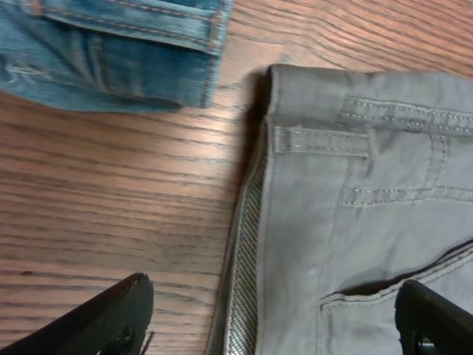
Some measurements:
Question: Would the NumPy slice img[:, img.shape[1] // 2:] include the part of the denim shorts located at (80, 54)?
Answer: no

Question: To spot the denim shorts located at (80, 54) near the end of an edge-to-edge sweep of the photo, should the sweep begin at the left or right edge?
Answer: right

